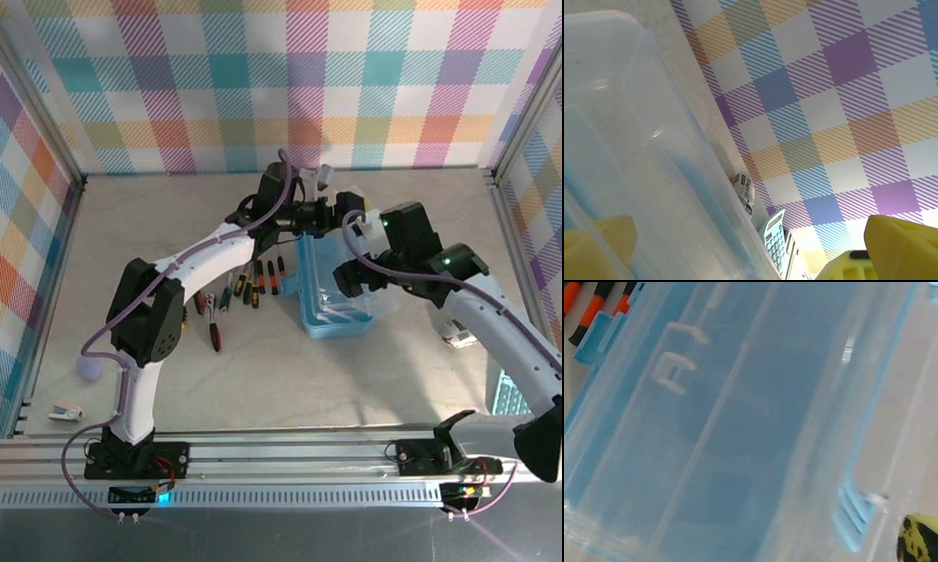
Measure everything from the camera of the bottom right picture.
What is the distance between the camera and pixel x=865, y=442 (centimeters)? 32.3cm.
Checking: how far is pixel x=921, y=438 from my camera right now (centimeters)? 32.8cm.
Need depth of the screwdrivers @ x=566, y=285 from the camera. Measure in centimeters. 32.3cm.
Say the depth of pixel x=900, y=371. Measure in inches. 13.3in.
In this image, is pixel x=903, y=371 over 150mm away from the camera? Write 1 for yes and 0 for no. 1
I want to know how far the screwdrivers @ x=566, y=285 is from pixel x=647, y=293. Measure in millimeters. 127mm.
